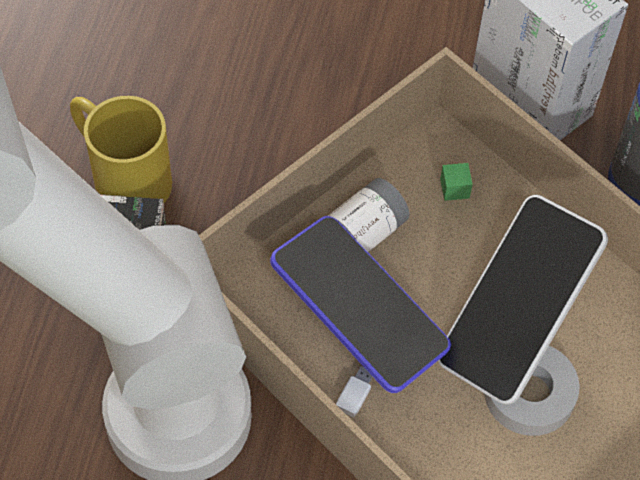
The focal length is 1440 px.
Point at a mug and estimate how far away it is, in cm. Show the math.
Pixel: (125, 139)
Edges: (115, 97), (127, 196)
Apparent size = sqrt((127 - 115)^2 + (196 - 97)^2) = 100 px
Actual size ≈ 8.1 cm
Depth = focal length * actual size / apparent size = 1440 * 8.1 / 100 = 116.6 cm
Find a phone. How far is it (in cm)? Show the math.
Pixel: (360, 303)
Edges: (298, 235), (424, 371)
Apparent size = sqrt((424 - 298)^2 + (371 - 235)^2) = 185 px
Actual size ≈ 14.6 cm
Depth = focal length * actual size / apparent size = 1440 * 14.6 / 185 = 113.6 cm
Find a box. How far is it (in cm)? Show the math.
Pixel: (549, 55)
Edges: (479, 34), (605, 74)
Apparent size = sqrt((605 - 479)^2 + (74 - 34)^2) = 132 px
Actual size ≈ 11.1 cm
Depth = focal length * actual size / apparent size = 1440 * 11.1 / 132 = 121.1 cm
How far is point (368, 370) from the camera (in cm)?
109.4
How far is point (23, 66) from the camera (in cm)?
128.7
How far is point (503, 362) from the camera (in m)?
1.103
